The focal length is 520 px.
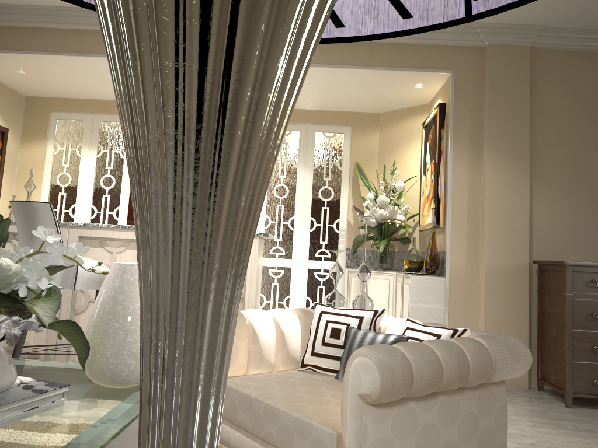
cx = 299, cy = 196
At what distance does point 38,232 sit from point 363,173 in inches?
132

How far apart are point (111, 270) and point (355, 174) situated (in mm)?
3168

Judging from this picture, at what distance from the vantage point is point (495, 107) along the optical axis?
347cm

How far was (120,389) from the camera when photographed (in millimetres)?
6955

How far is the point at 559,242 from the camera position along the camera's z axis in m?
3.41

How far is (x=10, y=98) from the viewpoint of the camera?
4.53 metres

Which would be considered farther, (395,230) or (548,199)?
(395,230)

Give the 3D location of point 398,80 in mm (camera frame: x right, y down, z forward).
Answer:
(730, -848, 3791)

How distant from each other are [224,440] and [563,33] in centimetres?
337

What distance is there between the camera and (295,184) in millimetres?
4616

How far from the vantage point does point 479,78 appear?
11.7 ft

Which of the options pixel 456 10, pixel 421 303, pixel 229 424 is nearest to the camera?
pixel 456 10

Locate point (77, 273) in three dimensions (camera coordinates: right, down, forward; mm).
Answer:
(-1049, 366, 2453)

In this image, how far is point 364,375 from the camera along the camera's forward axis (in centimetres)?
118

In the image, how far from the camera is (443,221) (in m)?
3.58

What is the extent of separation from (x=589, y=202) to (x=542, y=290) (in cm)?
71

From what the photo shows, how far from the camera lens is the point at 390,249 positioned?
412 cm

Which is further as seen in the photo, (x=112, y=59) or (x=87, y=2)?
(x=87, y=2)

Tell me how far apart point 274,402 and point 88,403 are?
6632mm

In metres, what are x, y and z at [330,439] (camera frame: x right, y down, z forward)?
(0.07, 0.58, 1.23)

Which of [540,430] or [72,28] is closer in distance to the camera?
[540,430]

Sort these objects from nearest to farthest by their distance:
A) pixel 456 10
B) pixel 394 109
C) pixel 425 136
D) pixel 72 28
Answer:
pixel 456 10, pixel 72 28, pixel 425 136, pixel 394 109

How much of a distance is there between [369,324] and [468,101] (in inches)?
88.8
